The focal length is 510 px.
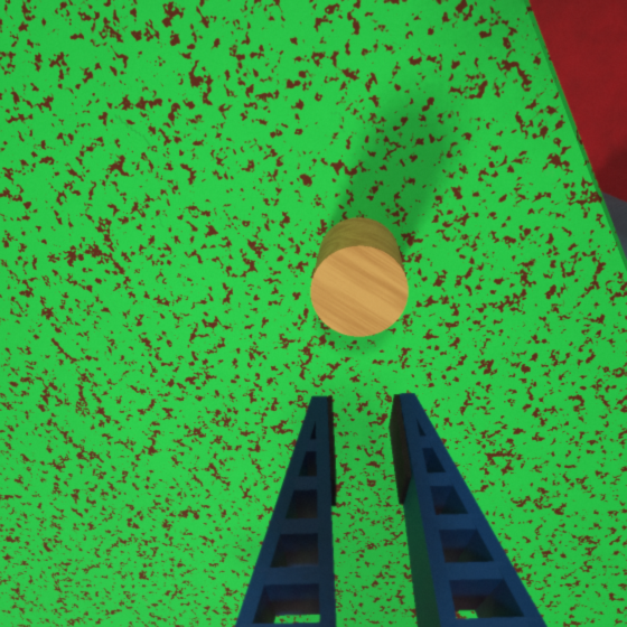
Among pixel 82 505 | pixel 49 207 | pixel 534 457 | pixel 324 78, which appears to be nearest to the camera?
pixel 324 78

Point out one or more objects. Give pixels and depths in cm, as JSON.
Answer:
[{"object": "cylinder", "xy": [358, 278], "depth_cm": 16.0}]

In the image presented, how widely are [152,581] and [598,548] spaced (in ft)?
0.767

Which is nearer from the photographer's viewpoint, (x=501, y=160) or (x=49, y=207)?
(x=501, y=160)

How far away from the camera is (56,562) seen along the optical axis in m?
0.282

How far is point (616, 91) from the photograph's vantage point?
29.91 inches

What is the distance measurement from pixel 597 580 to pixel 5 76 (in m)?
0.343

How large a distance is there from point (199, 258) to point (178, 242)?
10 mm

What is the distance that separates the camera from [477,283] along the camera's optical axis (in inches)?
7.77

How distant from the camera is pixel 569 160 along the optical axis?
0.177m

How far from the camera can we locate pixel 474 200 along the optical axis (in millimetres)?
185

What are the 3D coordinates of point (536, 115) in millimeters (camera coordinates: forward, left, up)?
(172, -76, 67)

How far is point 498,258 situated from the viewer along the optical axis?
0.193 meters

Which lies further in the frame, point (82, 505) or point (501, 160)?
point (82, 505)

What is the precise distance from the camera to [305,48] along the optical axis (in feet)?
0.555

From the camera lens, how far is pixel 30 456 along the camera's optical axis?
25.2 centimetres

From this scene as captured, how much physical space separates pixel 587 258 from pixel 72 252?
0.660 feet

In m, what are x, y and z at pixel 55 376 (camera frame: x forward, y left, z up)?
(0.231, 0.118, -0.029)
